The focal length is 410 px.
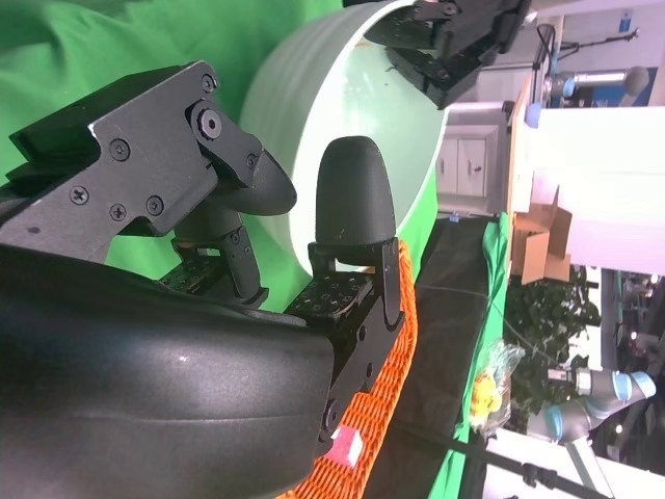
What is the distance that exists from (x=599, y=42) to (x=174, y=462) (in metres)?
5.171

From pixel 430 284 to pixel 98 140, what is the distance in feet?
4.022

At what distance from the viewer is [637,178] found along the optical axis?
2267 mm

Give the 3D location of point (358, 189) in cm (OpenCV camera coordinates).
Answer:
(0.9, -2.4, 16.6)

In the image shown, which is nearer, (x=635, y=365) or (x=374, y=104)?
(x=374, y=104)

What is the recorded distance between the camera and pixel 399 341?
545mm

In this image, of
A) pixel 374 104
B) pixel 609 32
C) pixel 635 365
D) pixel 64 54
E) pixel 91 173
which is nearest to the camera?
pixel 91 173

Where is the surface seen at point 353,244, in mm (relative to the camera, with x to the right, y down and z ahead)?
(7, -1, 165)

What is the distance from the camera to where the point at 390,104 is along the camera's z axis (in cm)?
37.6

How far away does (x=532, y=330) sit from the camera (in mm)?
4850

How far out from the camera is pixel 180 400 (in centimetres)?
7.1

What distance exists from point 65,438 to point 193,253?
0.414 ft

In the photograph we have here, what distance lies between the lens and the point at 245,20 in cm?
30.6

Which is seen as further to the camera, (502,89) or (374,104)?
(502,89)

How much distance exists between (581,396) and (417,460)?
667mm

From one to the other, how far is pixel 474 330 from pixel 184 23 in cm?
105.2

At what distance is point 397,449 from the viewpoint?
90.5 centimetres

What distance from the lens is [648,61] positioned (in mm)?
3887

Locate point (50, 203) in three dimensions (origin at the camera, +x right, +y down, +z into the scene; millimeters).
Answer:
(-59, -9, 82)

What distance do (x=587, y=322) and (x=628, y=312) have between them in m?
0.504

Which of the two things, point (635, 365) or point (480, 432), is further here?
point (635, 365)

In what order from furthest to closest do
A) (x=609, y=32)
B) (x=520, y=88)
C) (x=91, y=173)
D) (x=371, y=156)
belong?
(x=609, y=32) → (x=520, y=88) → (x=371, y=156) → (x=91, y=173)

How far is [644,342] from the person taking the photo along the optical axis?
4.662 meters
